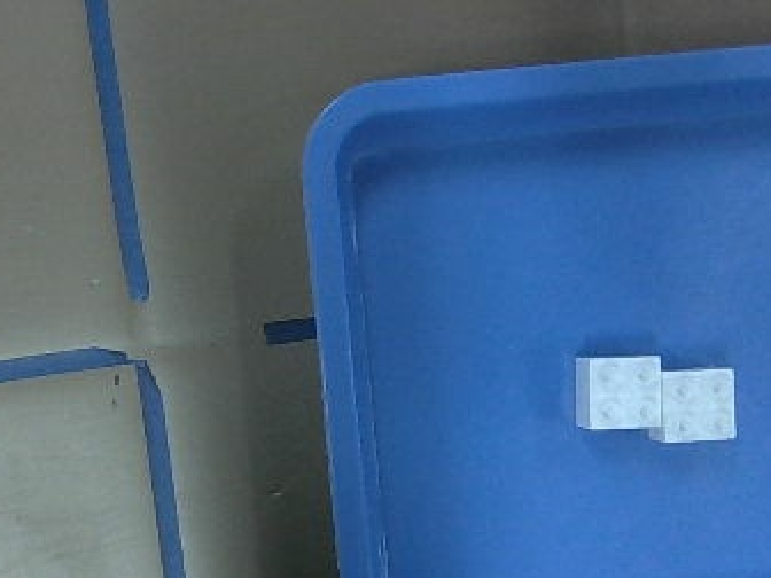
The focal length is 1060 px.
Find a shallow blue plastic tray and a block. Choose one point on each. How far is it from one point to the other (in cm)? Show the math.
Shallow blue plastic tray: at (746, 212), depth ~ 49.0 cm
Block: at (620, 388), depth ~ 47.4 cm
Difference across the image ~ 10.4 cm
Depth difference = 49.0 - 47.4 = 1.6 cm
Distance = sqrt(difference across the image**2 + depth difference**2) = sqrt(10.4**2 + 1.6**2) = 10.5 cm
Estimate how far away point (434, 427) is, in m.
0.493
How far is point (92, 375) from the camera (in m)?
0.491
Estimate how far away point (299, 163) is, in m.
0.487
